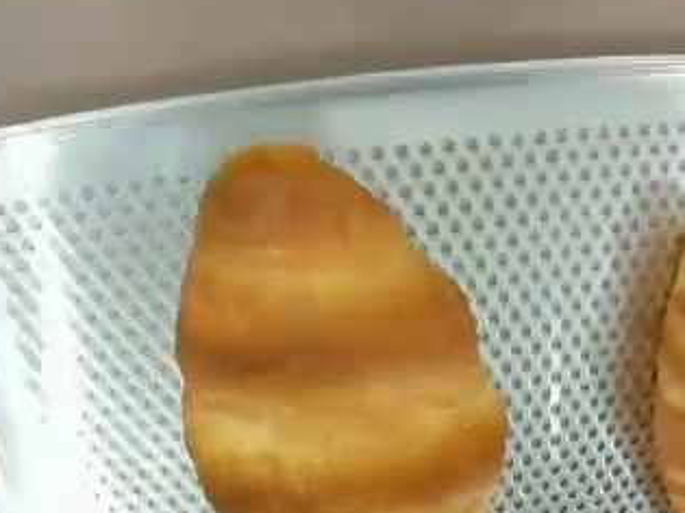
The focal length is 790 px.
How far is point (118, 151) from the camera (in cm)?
24.5
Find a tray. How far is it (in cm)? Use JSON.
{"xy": [573, 214], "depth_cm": 27.5}
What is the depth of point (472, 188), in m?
0.267
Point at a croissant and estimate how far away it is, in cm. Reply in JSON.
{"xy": [344, 429], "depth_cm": 10.3}
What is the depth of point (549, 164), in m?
0.267
